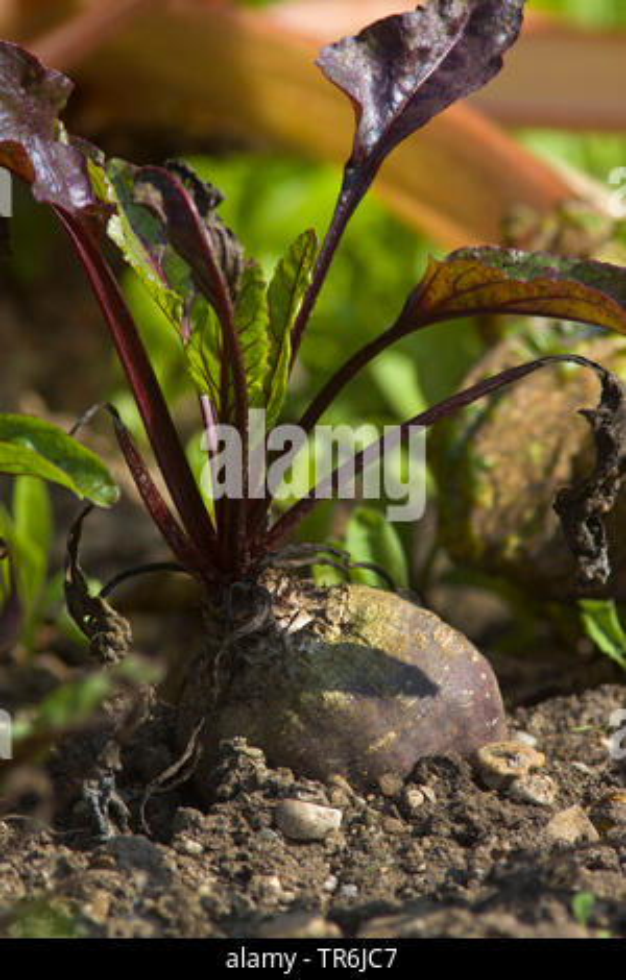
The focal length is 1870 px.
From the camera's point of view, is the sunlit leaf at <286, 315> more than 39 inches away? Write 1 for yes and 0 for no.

0

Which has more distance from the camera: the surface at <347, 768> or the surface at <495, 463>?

The surface at <495, 463>

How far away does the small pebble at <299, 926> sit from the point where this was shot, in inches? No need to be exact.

19 inches

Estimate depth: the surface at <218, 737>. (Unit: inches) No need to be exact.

22 inches

